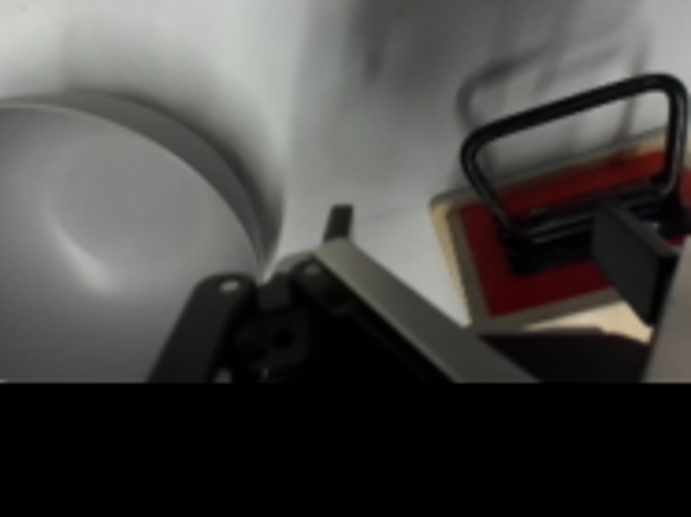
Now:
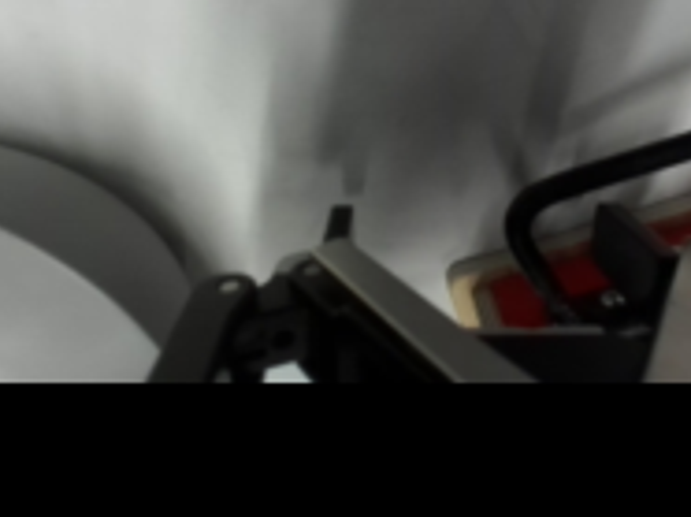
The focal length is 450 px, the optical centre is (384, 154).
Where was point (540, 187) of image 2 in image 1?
[484, 130]
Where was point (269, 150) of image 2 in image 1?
[303, 108]
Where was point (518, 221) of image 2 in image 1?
[468, 151]
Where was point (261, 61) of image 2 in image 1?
[301, 46]
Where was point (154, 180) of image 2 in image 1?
[222, 128]
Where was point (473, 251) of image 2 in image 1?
[447, 188]
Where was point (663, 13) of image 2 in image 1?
[575, 16]
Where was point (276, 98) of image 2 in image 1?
[310, 72]
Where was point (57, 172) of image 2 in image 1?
[167, 117]
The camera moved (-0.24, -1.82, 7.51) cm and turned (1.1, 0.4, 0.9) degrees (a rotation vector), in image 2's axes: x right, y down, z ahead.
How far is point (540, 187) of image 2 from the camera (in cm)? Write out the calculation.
In image 1: (484, 130)
Lens distortion: small
Without the rotation = (484, 130) rotated by (-1.1, -0.4, -0.9) degrees = (480, 137)
Parallax in x = 480 − 540 = -60 px
Pixels from centre = 480 − 384 = 96 px
Depth = (focal length × move right − pixels from centre × move ahead) / parallax = (450 × (-0.24) − 96 × 7.51) / (-60) = (-108 − 720.96) / (-60) = -828.96 / (-60) = 13.8 cm
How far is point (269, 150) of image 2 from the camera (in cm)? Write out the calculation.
In image 1: (303, 108)
Lens distortion: small
Without the rotation = (303, 108) rotated by (-1.1, -0.4, -0.9) degrees = (299, 118)
Parallax in y = 118 − 150 = -32 px
Pixels from centre = 118 − 154 = -36 px
Depth = (focal length × move down − pixels from centre × move ahead) / parallax = (450 × (-1.82) − (-36) × 7.51) / (-32) = (-819 − (-270.36)) / (-32) = -548.64 / (-32) = 17.1 cm
